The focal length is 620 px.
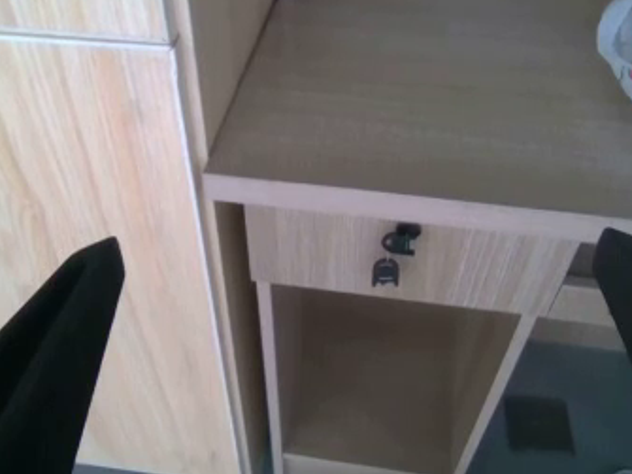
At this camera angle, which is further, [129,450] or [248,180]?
[129,450]

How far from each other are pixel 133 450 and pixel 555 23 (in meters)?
0.76

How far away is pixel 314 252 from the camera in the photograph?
55.4cm

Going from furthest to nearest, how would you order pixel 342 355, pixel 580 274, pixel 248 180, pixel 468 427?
pixel 342 355 → pixel 468 427 → pixel 580 274 → pixel 248 180

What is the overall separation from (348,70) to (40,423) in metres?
0.55

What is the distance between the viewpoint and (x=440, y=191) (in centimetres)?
49.0

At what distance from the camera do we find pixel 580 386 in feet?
3.55

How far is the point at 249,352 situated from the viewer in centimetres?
73.2

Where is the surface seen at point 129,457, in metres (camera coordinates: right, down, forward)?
(-0.271, 0.322, 0.865)

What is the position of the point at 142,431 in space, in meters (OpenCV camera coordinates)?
(-0.233, 0.262, 0.804)

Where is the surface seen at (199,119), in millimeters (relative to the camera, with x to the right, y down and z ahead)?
(-90, -88, 479)

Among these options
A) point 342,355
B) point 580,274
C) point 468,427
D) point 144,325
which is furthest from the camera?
point 342,355

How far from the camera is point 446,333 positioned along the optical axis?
3.428 ft

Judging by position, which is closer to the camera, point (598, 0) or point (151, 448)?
point (598, 0)

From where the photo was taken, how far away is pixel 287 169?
502 millimetres

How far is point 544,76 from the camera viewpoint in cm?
60.5

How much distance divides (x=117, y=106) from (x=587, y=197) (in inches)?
14.40

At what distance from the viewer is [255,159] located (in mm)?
510

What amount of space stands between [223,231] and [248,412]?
12.56 inches

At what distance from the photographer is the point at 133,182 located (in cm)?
50.5

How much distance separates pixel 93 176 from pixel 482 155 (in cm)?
32.0

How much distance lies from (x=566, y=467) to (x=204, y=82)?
0.88m

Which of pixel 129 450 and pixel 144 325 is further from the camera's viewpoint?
pixel 129 450
